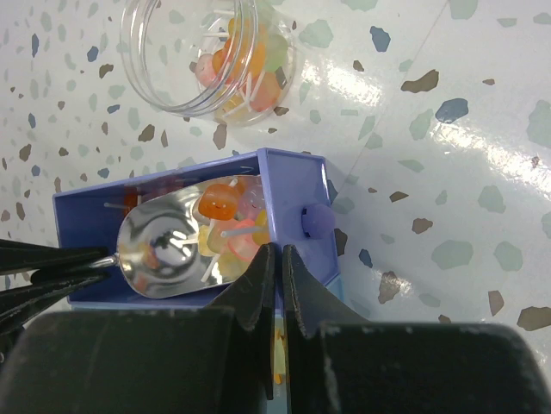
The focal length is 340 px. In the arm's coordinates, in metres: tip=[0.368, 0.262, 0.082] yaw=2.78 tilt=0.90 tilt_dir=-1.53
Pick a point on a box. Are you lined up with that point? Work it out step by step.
Box: pixel (294, 177)
Spot straight below the gripper: (309, 241)
Gap right in the picture ≈ -0.002 m
Gap up in the picture ≈ 0.033 m
Picture right, in the arm's axes = (cos(yaw), sin(yaw)) = (cos(2.78), sin(2.78)) = (-0.935, 0.354)
Picture up, in the arm's axes = (-sin(yaw), cos(yaw)) = (-0.354, -0.935)
Move = gap right × picture right + gap up × picture up = -0.002 × (-0.935, 0.354) + 0.033 × (-0.354, -0.935) = (-0.010, -0.032) m
New position = tip + move = (0.368, 0.262) + (-0.010, -0.032) = (0.358, 0.230) m
Length of the move = √((-0.010)² + (-0.032)²) = 0.034 m
Lined up (within 0.02 m)? 0.034 ≥ 0.02, so no
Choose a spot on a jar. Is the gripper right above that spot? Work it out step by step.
Jar: pixel (215, 59)
Spot straight below the gripper: (309, 241)
Gap right in the picture ≈ -0.068 m
Gap up in the picture ≈ 0.109 m
Picture right, in the arm's axes = (cos(yaw), sin(yaw)) = (cos(2.78), sin(2.78)) = (-0.935, 0.354)
Picture up, in the arm's axes = (-sin(yaw), cos(yaw)) = (-0.354, -0.935)
Move = gap right × picture right + gap up × picture up = -0.068 × (-0.935, 0.354) + 0.109 × (-0.354, -0.935) = (0.025, -0.126) m
New position = tip + move = (0.368, 0.262) + (0.025, -0.126) = (0.393, 0.136) m
Length of the move = √(0.025² + (-0.126)²) = 0.128 m
Lined up (within 0.02 m)? 0.128 ≥ 0.02, so no
